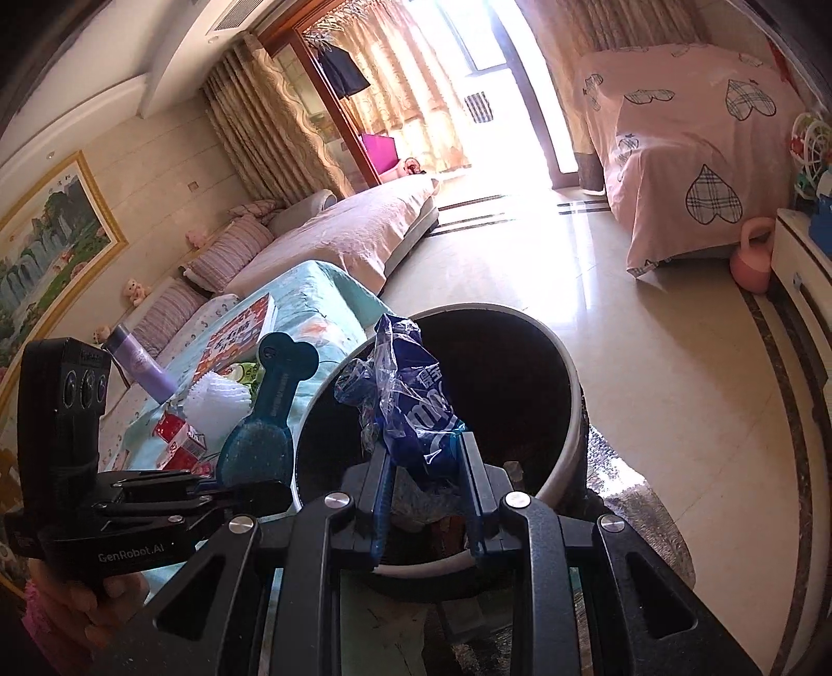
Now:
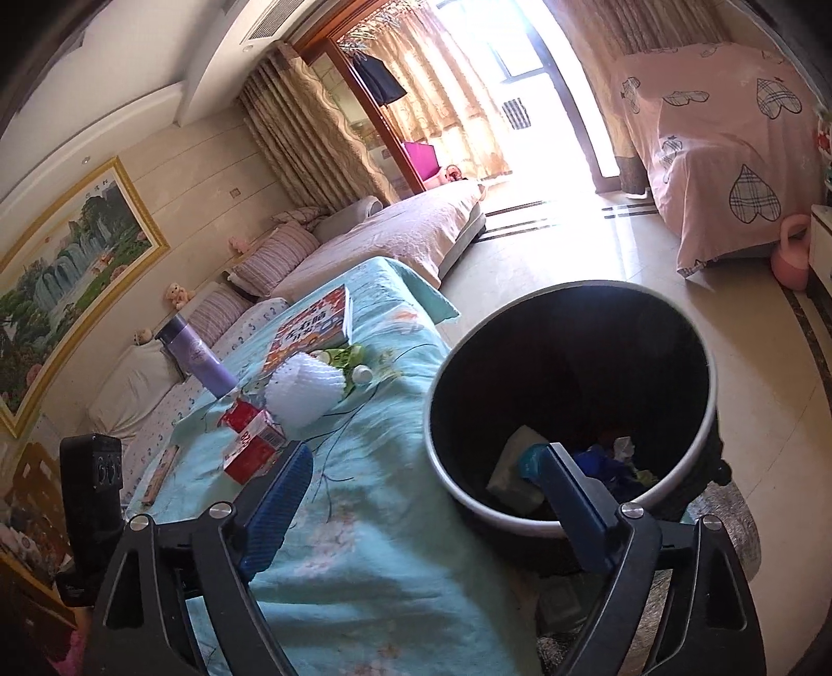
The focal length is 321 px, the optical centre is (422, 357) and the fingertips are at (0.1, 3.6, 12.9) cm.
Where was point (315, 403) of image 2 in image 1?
[226, 418]
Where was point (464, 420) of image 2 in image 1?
[344, 441]
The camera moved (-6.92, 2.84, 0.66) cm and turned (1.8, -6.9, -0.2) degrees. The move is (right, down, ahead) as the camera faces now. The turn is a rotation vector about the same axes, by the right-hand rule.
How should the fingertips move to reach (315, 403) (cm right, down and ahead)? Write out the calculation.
Same point in image 1: (226, 418)
Lens distortion: too large to triangulate
Depth: about 30.8 cm
Right of the camera: about -10.7 cm
Down from the camera: about 4.6 cm
Offset = (right, down, depth) - fingertips = (-10.7, 4.6, 30.8) - (0.1, 3.6, 12.9) = (-10.8, 1.0, 17.9) cm
Would closing now pinch that exact spot? no
